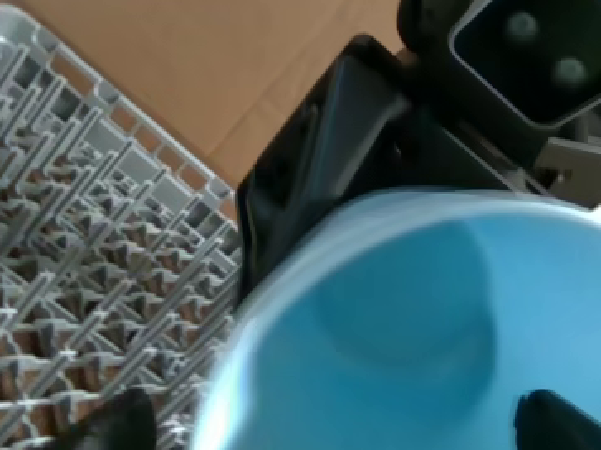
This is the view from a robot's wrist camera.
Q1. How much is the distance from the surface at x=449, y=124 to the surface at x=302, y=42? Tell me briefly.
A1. Approximately 77.2 centimetres.

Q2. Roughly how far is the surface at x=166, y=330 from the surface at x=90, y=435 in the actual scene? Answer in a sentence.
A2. My estimate is 55.5 centimetres.

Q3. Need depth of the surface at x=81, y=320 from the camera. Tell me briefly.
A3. Estimated at 55.7 centimetres.

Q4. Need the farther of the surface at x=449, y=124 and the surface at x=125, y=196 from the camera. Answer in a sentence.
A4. The surface at x=125, y=196 is deeper.

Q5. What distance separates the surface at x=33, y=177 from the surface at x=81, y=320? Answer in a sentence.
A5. That's roughly 18.7 centimetres.

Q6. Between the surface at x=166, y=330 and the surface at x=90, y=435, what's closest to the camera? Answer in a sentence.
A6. The surface at x=90, y=435 is closest.

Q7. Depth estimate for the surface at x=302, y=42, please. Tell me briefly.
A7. Approximately 89.0 centimetres.

